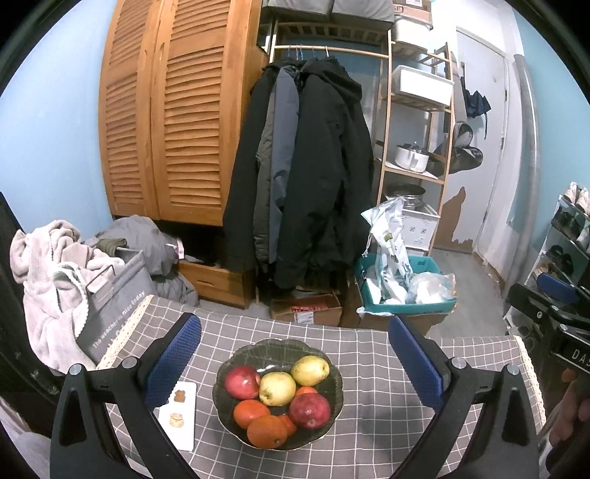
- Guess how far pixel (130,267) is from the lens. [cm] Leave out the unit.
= 48.6
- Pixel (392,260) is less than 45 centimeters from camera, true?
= no
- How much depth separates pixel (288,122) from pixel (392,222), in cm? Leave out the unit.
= 14.6
